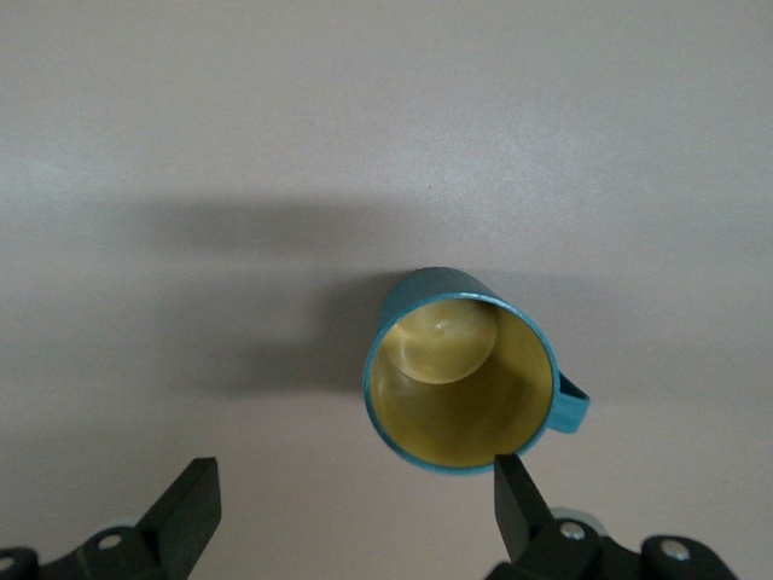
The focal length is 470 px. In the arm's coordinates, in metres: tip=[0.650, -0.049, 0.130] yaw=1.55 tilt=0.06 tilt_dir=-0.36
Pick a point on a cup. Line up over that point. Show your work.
Cup: at (465, 386)
Where the gripper would land: (365, 415)
Offset right in the picture ≈ 0.055 m
Offset up in the picture ≈ -0.017 m (measured in the arm's xy plane; from this camera angle, the point appears above the landing spot)
Picture right, in the arm's axes = (cos(yaw), sin(yaw)) = (cos(1.55), sin(1.55)) = (0.021, 1.000)
Picture up, in the arm's axes = (-sin(yaw), cos(yaw)) = (-1.000, 0.021)
Move = offset right × picture right + offset up × picture up = 0.055 × (0.021, 1.000) + (-0.017) × (-1.000, 0.021) = (0.018, 0.055) m
Goal = tip + move = (0.650, -0.049) + (0.018, 0.055) = (0.668, 0.006) m
Distance to move = √(0.018² + 0.055²) = 0.058 m
Lined up before moving (within 0.02 m)? 0.058 ≥ 0.02, so no
